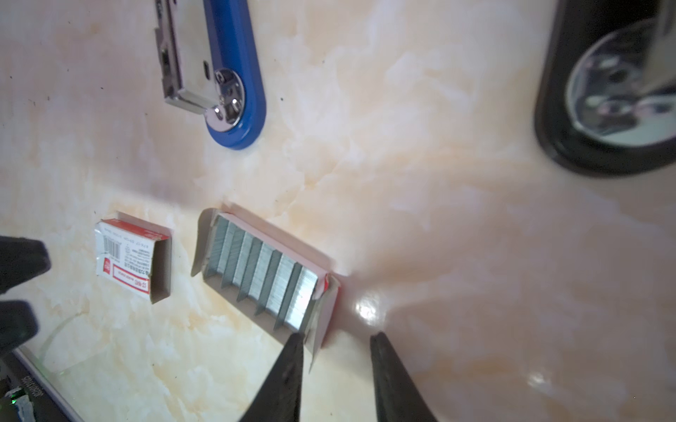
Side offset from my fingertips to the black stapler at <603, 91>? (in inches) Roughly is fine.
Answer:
3 in to the right
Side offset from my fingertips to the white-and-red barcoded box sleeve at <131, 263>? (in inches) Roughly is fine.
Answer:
5 in to the left
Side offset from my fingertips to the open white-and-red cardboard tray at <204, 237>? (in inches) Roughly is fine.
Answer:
3 in to the left
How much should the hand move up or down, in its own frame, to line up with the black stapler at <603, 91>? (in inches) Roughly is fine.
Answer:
3 in up
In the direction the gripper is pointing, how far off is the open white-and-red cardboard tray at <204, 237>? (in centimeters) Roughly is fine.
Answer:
about 6 cm
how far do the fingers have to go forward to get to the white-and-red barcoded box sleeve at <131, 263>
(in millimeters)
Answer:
about 67 mm
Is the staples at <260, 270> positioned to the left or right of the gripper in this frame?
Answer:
left
